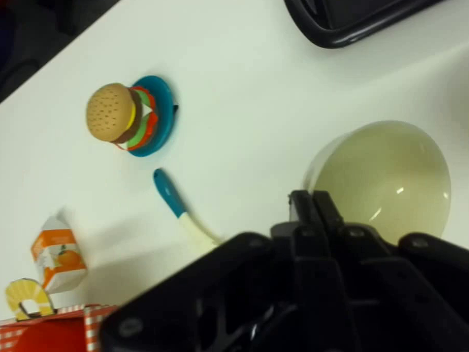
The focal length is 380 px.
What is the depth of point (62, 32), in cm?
204.3
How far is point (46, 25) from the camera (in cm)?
221.3
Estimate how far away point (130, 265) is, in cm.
45.8
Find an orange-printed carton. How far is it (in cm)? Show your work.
Position in the image: (54, 249)
Edges: (43, 224), (69, 289)
Size in the image = √((69 − 43)² + (289 − 224)²) = 70 px
Actual size ≈ 9.3 cm
Distance from the camera = focal length × actual size / size in the image = 380 × 9.3 / 70 = 50.5 cm
